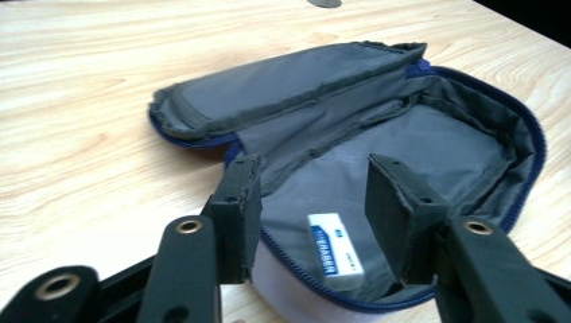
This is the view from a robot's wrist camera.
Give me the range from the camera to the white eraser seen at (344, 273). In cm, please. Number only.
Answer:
13.1
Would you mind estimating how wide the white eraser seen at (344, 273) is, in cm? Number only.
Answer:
1.7
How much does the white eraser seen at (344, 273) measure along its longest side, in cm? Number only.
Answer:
3.6
